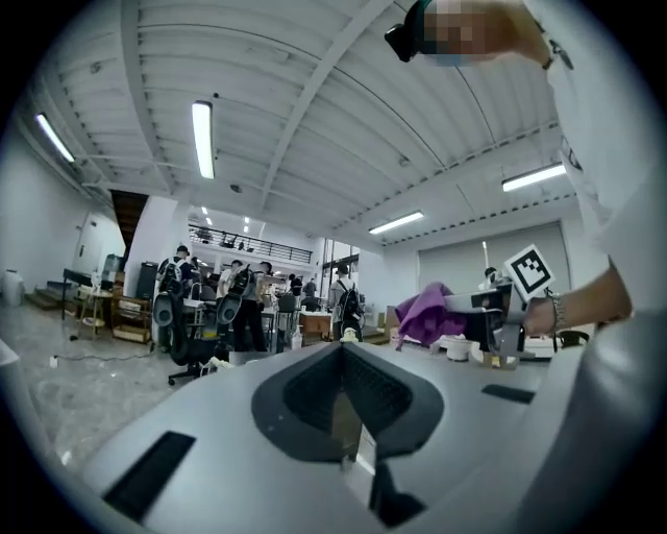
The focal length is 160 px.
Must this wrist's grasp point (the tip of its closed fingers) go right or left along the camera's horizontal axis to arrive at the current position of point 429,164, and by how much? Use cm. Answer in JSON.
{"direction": "right", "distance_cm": 121.9}

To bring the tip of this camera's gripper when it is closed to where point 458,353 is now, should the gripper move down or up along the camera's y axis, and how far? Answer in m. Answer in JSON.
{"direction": "down", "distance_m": 1.554}

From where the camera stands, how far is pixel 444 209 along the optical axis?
2.596m

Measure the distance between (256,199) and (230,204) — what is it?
21.72 inches

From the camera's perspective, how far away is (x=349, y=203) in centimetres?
287.6

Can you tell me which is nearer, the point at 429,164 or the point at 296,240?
the point at 429,164

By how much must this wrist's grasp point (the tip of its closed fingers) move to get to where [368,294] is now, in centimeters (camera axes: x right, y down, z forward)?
(106.8, 88.4, 507.2)

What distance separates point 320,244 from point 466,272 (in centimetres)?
426.8

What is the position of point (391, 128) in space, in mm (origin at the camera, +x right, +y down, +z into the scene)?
(584, -1465, 1311)

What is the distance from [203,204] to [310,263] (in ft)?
10.960

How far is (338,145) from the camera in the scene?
162.2 cm

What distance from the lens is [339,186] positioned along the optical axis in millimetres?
2386

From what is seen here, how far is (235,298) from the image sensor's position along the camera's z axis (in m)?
2.006

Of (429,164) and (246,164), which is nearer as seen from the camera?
(429,164)

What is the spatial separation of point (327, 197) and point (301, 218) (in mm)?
1030

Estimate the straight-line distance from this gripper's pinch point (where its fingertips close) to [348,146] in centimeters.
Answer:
213.2

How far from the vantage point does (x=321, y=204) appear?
9.796 ft

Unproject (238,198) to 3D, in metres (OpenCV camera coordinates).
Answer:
(-1.976, -1.372, 2.745)

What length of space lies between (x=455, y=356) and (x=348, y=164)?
3.714 m

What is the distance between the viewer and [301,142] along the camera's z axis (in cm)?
158.9

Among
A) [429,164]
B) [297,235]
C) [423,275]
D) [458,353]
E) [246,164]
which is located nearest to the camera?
[429,164]

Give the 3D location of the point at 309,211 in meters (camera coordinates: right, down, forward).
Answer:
(-0.585, -1.193, 3.260)

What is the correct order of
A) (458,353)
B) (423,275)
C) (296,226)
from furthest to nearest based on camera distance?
1. (423,275)
2. (296,226)
3. (458,353)

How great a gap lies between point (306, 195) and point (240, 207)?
1.421m

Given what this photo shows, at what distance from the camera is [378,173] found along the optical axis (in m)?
2.019

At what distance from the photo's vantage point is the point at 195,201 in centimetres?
234.0
